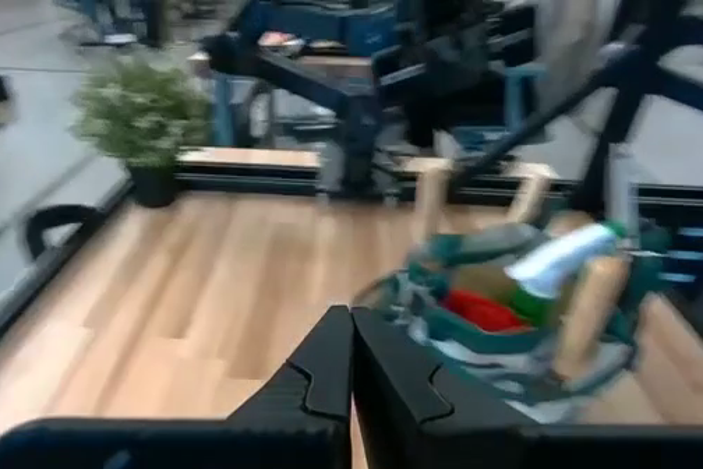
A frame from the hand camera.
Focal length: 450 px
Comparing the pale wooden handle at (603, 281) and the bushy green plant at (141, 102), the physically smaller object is the pale wooden handle.
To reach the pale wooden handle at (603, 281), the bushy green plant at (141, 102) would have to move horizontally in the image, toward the right.
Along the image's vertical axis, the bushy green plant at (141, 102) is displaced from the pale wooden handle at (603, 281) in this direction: up.
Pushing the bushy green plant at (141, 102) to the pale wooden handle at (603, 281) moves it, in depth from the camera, closer
